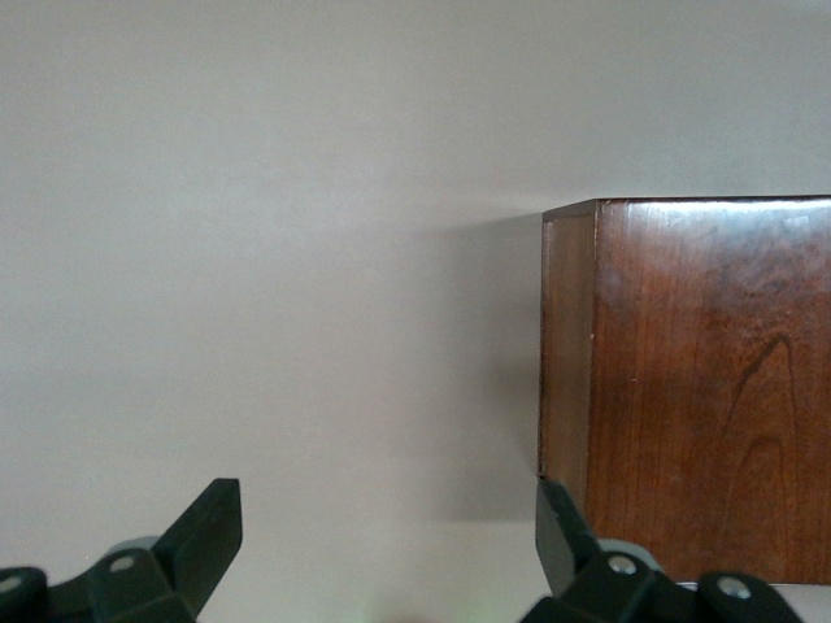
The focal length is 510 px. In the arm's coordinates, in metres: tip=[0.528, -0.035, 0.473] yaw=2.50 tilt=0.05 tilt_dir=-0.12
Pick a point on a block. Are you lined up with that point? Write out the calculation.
Block: pixel (684, 370)
Spot straight below the gripper: (427, 324)
Gap right in the image ~ 0.222 m
Gap up in the image ~ -0.016 m
Image right, in the arm's axes = (cos(yaw), sin(yaw)) = (cos(2.50), sin(2.50)) = (-0.801, 0.598)
Image up, in the arm's axes = (-sin(yaw), cos(yaw)) = (-0.598, -0.801)
Move = gap right * image right + gap up * image up = 0.222 * (-0.801, 0.598) + (-0.016) * (-0.598, -0.801) = (-0.168, 0.146) m
Goal = tip + move = (0.528, -0.035) + (-0.168, 0.146) = (0.360, 0.111) m
Length of the move = sqrt((-0.168)**2 + 0.146**2) = 0.223 m
Lined up (within 0.02 m)? 0.223 >= 0.02, so no
